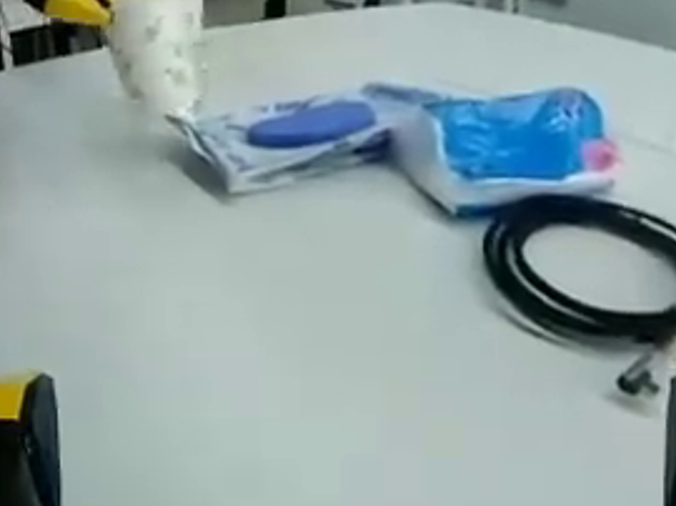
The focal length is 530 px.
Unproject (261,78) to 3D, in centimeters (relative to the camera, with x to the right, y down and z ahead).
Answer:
(-8.8, -19.6, 57.9)

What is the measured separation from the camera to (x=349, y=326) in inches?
9.83

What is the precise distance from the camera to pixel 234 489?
0.574ft

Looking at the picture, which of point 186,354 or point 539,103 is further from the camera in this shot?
point 539,103

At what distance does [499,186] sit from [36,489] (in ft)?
0.931

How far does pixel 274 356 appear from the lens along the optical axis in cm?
23.2

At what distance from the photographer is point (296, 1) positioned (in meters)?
4.558

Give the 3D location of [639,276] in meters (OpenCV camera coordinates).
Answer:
(0.172, 0.020, 0.272)

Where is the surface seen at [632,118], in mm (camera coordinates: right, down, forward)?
(313, -130, 490)

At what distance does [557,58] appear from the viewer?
0.706 metres

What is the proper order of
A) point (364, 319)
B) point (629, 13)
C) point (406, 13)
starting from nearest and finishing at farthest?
point (364, 319), point (406, 13), point (629, 13)

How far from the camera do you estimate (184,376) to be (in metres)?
0.219

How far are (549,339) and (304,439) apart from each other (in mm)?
123

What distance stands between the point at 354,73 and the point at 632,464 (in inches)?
20.84

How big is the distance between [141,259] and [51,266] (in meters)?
0.055

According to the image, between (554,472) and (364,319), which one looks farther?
(364,319)

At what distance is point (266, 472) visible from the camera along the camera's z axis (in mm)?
182

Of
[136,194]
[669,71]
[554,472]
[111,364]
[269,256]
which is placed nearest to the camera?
[554,472]

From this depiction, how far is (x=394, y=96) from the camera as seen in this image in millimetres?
453

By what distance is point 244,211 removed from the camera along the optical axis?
33.4 centimetres

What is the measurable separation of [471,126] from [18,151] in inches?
14.74

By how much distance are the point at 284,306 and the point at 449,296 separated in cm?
8.2

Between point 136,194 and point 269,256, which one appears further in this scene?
point 136,194
